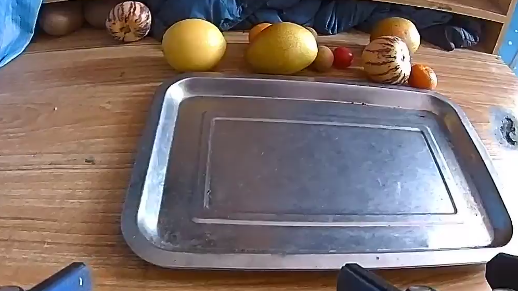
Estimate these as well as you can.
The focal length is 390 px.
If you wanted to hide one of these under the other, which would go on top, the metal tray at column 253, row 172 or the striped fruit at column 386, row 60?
The metal tray

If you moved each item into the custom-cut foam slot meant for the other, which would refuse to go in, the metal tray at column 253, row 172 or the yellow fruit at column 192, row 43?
The metal tray

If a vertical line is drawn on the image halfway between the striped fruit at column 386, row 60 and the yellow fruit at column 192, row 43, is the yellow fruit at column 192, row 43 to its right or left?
Left

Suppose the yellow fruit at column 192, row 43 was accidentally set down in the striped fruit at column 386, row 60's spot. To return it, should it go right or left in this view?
Left

